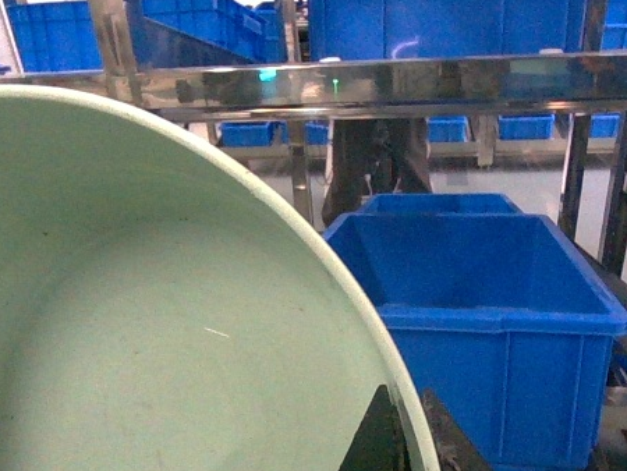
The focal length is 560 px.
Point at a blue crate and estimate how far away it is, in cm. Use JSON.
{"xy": [499, 10], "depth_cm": 89.6}
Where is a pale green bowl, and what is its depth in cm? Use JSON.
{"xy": [142, 363], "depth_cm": 11.8}
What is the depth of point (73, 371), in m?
0.120
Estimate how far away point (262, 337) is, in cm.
10.9
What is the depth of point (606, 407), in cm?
68.5
